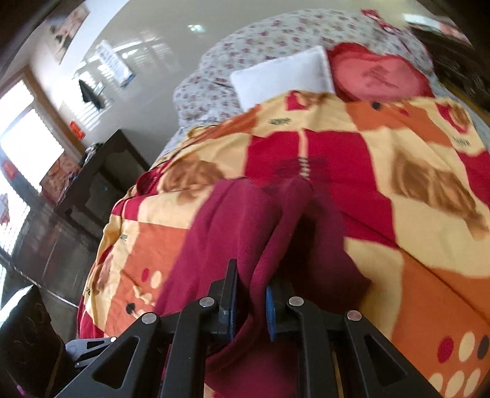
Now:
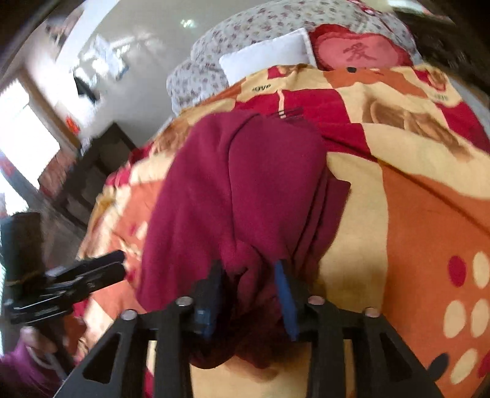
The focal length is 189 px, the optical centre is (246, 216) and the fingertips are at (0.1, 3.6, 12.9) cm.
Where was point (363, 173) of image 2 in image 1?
[385, 263]
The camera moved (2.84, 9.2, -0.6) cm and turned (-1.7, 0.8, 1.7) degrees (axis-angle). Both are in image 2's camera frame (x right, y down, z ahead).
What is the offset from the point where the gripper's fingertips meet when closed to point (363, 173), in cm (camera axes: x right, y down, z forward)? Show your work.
Same point in image 1: (385, 263)
Lens distortion: too large to triangulate
Estimated depth ≈ 17.1 cm
Right of the camera ≈ 12.7 cm
Down from the camera ≈ -4.6 cm
Offset = (right, down, depth) - fingertips = (12.7, -4.6, 17.1) - (0.1, 3.6, 12.9) = (12.6, -8.2, 4.2) cm
Would the fingertips close on that exact spot? no
